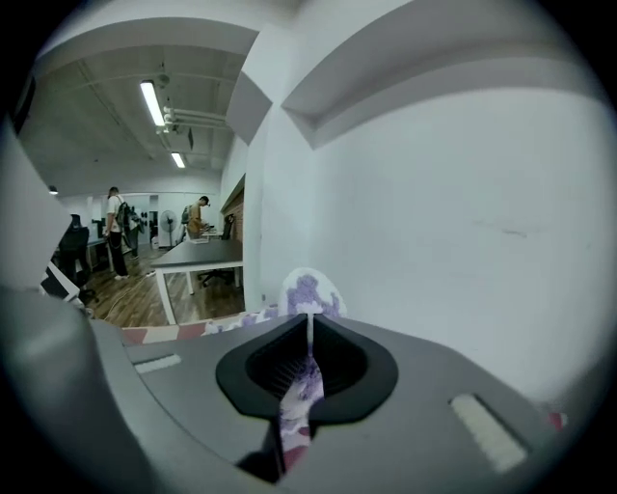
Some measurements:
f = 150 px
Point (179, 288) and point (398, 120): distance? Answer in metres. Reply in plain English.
Point (398, 120) lies at a distance from point (179, 288) of about 3.062 meters.
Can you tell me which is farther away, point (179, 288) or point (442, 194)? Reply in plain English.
From the camera's viewpoint, the farther of point (179, 288) and point (442, 194) is point (179, 288).
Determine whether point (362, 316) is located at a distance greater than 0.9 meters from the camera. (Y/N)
N.
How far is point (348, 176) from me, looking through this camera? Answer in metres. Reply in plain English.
The distance between the camera and point (348, 176) comes out to 0.404 meters.
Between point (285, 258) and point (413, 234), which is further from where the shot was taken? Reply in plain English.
Comparing point (413, 234) with point (285, 258), the object at greater depth is point (285, 258).
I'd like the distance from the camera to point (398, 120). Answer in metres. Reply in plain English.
Point (398, 120) appears at a camera distance of 0.257 meters.
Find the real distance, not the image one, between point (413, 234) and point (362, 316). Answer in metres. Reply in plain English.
Point (413, 234) and point (362, 316) are 0.261 meters apart.
